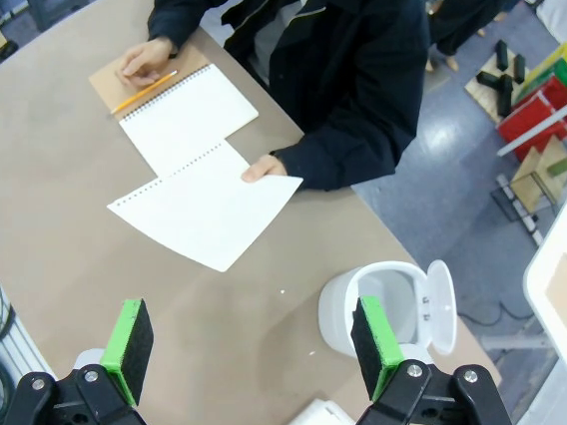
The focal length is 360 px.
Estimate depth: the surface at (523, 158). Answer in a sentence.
It's roughly 179.3 centimetres from the lens.
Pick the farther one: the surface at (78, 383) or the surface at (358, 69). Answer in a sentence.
It would be the surface at (358, 69).
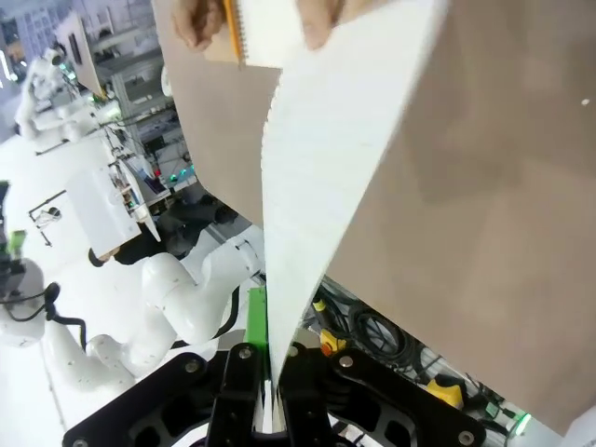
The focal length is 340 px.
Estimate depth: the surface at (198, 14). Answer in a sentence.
It's roughly 38.2 centimetres from the lens.
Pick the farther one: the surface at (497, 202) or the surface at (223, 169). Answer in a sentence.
It would be the surface at (223, 169).
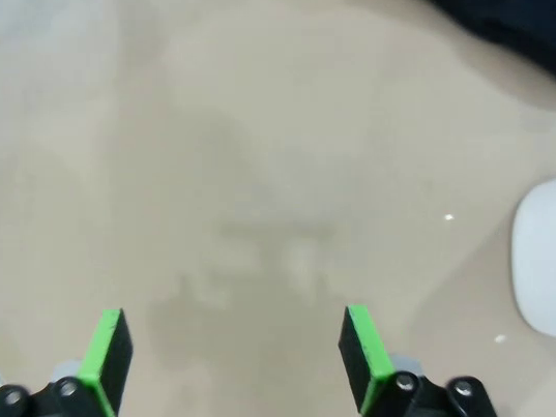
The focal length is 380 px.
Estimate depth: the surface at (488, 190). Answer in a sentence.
It's roughly 27.0 centimetres from the lens.
